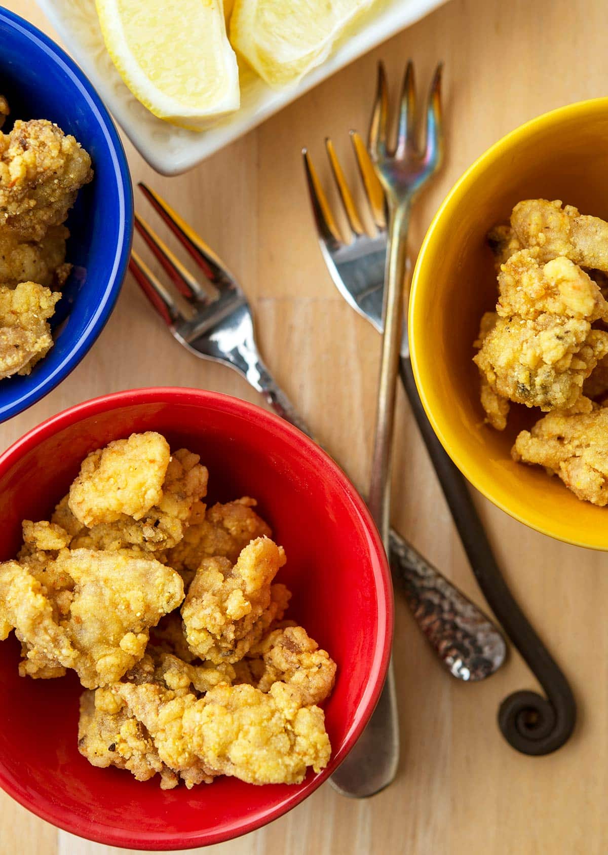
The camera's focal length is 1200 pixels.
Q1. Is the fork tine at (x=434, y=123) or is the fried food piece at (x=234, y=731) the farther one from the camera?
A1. That's the fork tine.

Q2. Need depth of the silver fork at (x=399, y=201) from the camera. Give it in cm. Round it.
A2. I'd say 28 centimetres.

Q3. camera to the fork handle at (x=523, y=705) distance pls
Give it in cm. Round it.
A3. Estimated at 28 centimetres.

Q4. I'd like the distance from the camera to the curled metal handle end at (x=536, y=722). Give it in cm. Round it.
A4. It's roughly 28 centimetres from the lens.

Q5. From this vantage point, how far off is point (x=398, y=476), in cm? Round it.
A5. Roughly 29 centimetres from the viewpoint.

